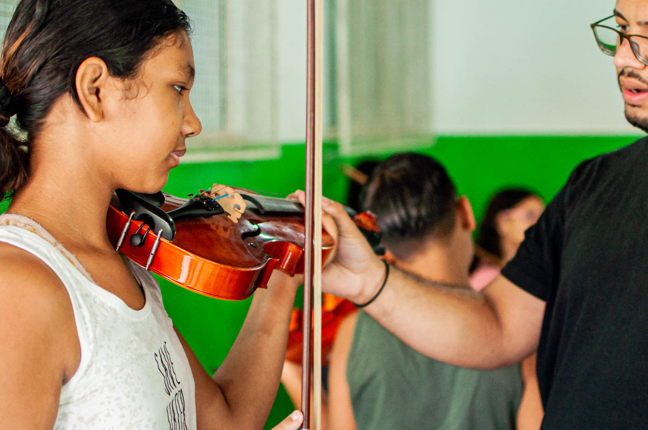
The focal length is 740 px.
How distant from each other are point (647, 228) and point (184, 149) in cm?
83

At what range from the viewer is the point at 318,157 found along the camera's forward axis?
896 millimetres

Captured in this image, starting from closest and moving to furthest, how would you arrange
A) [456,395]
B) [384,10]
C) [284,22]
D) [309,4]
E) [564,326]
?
[309,4] → [564,326] → [456,395] → [284,22] → [384,10]

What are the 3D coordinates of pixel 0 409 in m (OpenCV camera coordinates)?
(-0.32, 0.19, 0.74)

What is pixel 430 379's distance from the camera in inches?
67.5

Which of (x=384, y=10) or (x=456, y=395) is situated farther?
(x=384, y=10)

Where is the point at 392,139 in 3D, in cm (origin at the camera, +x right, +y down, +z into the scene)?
(41, -46, 447)

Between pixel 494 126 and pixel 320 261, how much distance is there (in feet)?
13.9

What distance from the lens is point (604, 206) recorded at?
142cm

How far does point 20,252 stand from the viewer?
833mm

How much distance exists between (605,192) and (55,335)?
1.07 metres

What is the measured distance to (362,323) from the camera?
1826 mm

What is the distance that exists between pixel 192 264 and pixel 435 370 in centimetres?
83

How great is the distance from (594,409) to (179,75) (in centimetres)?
90

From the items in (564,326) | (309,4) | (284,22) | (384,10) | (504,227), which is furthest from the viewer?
(384,10)

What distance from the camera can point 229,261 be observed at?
3.69 feet

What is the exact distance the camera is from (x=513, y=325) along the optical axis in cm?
154

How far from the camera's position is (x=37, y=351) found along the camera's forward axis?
779 millimetres

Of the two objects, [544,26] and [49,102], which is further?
[544,26]

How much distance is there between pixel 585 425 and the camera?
4.25 ft

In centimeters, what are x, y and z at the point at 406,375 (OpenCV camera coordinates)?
(20, 38, 174)

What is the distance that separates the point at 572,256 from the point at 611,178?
0.18 m

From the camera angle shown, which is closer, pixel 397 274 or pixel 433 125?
pixel 397 274
